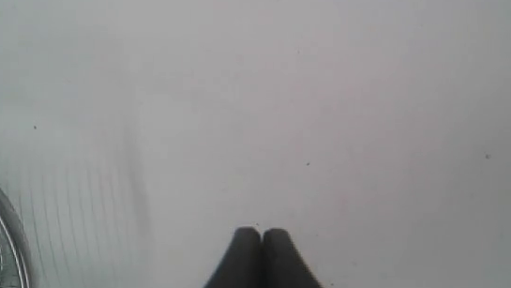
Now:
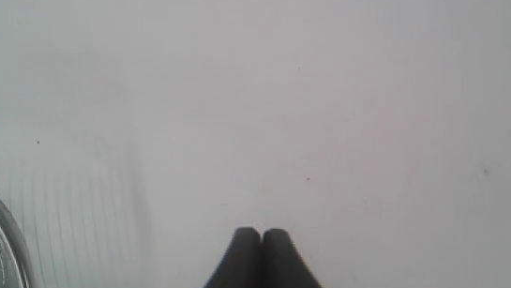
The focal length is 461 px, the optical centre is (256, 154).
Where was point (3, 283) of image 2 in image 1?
[1, 269]
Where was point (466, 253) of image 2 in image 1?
[467, 244]
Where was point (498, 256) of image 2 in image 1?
[499, 247]
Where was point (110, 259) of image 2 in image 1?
[108, 246]
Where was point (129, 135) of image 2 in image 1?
[128, 122]
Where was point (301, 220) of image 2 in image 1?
[301, 210]
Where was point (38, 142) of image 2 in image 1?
[36, 127]
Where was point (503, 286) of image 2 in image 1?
[502, 277]
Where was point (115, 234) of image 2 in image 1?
[114, 221]
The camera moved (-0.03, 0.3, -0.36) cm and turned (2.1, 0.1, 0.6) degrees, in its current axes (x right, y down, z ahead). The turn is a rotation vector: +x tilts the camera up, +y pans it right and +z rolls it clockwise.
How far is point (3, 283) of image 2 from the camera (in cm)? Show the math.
In image 1: (1, 269)
Lens distortion: small
With the camera's turn undone = (1, 269) rotated by (-2.1, -0.1, -0.6) degrees = (-1, 290)
Parallax in y = 290 − 283 = 7 px, too small to triangulate
Estimated depth ≈ 28.1 cm
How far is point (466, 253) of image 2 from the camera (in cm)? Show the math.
In image 1: (467, 244)
Lens distortion: small
With the camera's turn undone = (467, 244) rotated by (-2.1, -0.1, -0.6) degrees = (469, 259)
Parallax in y = 259 − 253 = 6 px, too small to triangulate
Estimated depth ≈ 27.6 cm
